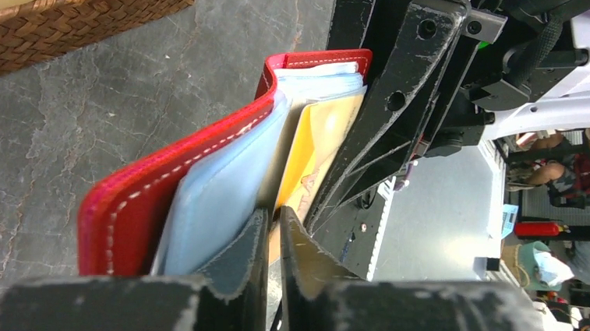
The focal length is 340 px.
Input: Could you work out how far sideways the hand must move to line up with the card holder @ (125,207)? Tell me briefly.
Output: 3 centimetres left.
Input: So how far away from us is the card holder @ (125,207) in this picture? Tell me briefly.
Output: It's 7 centimetres away.
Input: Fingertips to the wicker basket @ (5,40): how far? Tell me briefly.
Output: My estimate: 16 centimetres.
